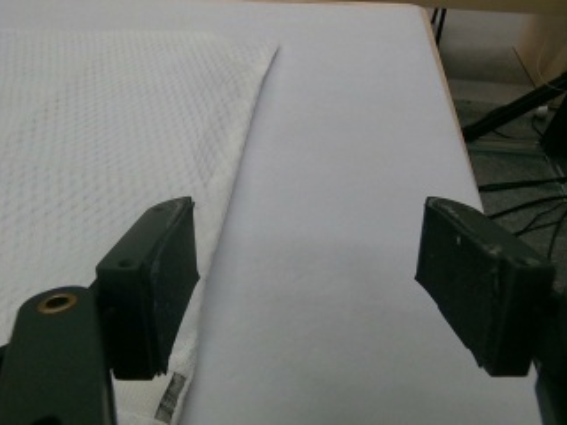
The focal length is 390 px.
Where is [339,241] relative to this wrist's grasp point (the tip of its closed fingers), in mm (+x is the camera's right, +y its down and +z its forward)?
(17, 7, 70)

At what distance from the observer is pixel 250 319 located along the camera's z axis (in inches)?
6.11

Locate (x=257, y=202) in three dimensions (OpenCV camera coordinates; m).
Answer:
(-0.013, -0.005, 0.200)

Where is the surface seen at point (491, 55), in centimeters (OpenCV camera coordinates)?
(84.5, -63.6, 154.4)

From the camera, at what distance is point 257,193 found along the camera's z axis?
205 millimetres

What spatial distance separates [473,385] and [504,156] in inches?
50.51

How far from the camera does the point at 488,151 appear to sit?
4.073 feet

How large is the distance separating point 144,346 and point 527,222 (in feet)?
3.96

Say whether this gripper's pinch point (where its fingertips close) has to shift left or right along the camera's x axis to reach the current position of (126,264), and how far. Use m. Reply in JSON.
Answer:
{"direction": "left", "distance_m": 0.039}

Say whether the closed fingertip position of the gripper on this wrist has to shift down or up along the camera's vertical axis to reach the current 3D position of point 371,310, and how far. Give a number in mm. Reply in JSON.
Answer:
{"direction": "down", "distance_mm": 33}

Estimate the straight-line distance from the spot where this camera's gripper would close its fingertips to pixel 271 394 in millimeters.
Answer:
63

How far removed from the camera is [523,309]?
0.07 m

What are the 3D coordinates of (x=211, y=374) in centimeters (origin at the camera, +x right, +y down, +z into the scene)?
(-2.6, 5.9, 14.1)

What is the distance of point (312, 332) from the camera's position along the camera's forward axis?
0.15m

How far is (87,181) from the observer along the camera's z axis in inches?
8.47

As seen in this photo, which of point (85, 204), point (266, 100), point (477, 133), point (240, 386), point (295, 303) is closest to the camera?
point (240, 386)

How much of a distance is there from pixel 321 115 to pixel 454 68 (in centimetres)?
149.5

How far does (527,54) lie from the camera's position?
146.5 cm

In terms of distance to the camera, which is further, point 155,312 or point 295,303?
point 295,303

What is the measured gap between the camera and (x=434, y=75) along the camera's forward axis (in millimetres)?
289

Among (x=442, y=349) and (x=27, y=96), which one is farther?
(x=27, y=96)

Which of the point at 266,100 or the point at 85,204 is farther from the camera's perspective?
the point at 266,100

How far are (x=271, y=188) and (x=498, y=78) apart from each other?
155.7 cm

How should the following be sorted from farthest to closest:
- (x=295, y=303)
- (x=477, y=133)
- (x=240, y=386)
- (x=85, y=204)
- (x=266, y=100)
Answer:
(x=477, y=133)
(x=266, y=100)
(x=85, y=204)
(x=295, y=303)
(x=240, y=386)

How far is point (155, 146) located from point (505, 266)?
0.690ft

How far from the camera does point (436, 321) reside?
0.15 m

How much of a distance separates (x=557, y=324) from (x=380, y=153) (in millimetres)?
169
